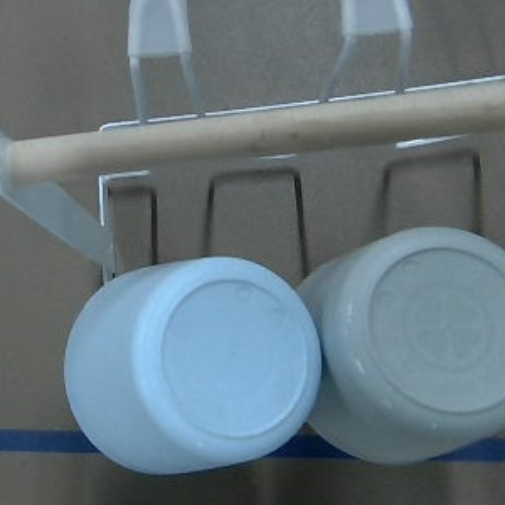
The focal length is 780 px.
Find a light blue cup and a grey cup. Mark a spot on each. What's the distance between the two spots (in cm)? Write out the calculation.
Light blue cup: pixel (191, 366), depth ≈ 21.6 cm
Grey cup: pixel (430, 344), depth ≈ 20.7 cm
Offset in the image plane ≈ 6.4 cm
Depth offset = 21.6 − 20.7 = 0.9 cm
Distance = √(offset in the image plane² + depth offset²) = √(6.4² + 0.9²) = 6.5 cm
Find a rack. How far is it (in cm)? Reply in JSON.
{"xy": [308, 135], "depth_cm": 21.3}
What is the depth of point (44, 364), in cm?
38.3
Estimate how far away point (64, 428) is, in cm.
37.3
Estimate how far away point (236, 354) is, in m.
0.219
